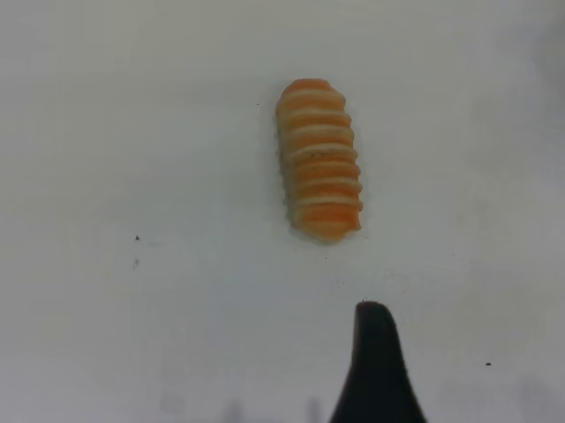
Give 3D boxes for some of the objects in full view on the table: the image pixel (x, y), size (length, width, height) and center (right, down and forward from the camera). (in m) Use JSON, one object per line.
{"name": "orange ridged cookie", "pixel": [320, 172], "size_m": [0.142, 0.061, 0.041], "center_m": [0.030, -0.042, 0.457]}

